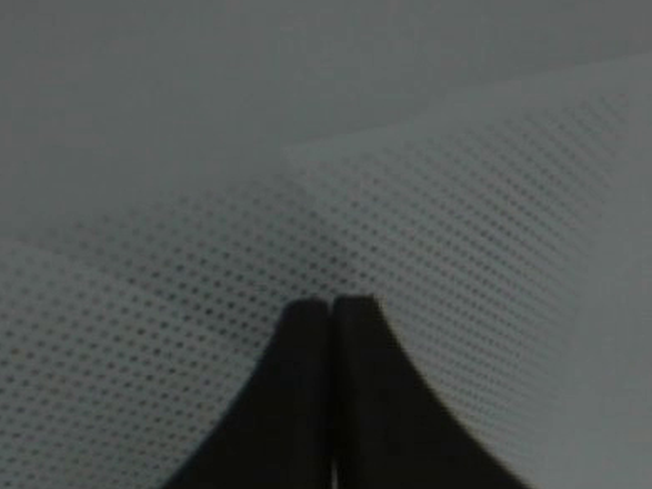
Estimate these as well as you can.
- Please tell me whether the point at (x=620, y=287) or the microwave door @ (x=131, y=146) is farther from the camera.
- The point at (x=620, y=287) sits farther back.
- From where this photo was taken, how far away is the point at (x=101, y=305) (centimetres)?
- The point at (x=101, y=305) sits about 11.3cm away.
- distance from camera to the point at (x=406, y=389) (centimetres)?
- The depth is 9.3cm.
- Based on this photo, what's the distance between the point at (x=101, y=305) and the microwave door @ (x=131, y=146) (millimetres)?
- approx 24mm
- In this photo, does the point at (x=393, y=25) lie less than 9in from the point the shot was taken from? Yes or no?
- yes
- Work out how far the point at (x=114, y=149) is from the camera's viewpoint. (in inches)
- That's 4.0in.
